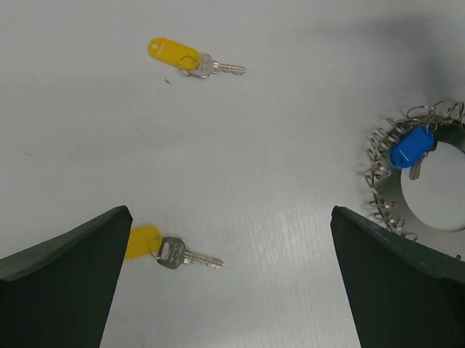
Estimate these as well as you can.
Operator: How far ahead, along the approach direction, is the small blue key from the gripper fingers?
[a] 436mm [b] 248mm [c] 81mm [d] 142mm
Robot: d
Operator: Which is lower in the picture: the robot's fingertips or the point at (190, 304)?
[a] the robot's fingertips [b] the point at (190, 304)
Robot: b
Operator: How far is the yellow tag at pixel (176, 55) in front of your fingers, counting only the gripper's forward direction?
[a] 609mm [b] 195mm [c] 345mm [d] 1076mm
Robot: b
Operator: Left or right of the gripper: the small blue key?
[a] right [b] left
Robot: a
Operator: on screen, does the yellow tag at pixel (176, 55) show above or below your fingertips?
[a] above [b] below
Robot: a
